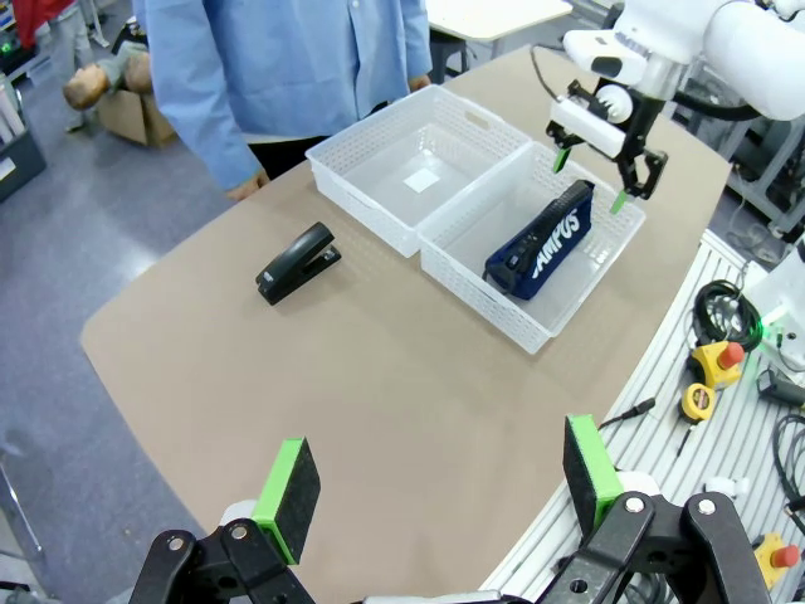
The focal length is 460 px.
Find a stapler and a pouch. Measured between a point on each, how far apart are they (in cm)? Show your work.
Stapler: at (298, 263), depth ≈ 56.1 cm
Pouch: at (544, 240), depth ≈ 55.7 cm
Difference in the image plane ≈ 31.1 cm
Depth difference = 56.1 - 55.7 = 0.4 cm
Distance = √(difference in the image plane² + depth difference²) = √(31.1² + 0.4²) = 31.1 cm
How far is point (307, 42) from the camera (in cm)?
60.3
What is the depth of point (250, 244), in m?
0.625
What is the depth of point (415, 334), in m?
0.571
